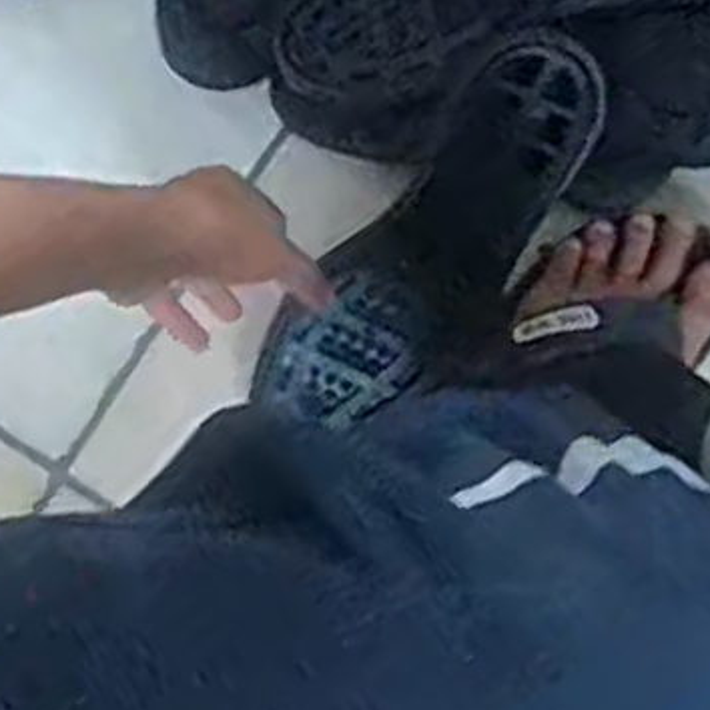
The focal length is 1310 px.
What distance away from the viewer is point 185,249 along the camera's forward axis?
0.53 metres

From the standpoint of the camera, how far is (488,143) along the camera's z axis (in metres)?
0.64

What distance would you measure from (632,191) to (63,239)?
32.5 centimetres

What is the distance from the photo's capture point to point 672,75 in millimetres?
648

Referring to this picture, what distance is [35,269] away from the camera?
1.503 feet

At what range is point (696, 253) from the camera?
68.1 centimetres

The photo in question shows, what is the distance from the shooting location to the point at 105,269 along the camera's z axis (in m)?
0.49

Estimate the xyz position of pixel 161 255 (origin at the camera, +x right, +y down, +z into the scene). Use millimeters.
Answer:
(-76, -39, 513)

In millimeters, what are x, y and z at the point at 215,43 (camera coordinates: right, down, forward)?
(-75, -167, 688)

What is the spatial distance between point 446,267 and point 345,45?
0.13 m

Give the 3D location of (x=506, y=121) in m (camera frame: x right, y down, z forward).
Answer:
(0.074, -0.115, 0.636)

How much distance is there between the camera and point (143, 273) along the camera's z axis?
20.40 inches

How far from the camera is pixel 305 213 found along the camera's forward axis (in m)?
0.67

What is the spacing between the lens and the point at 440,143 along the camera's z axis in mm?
647
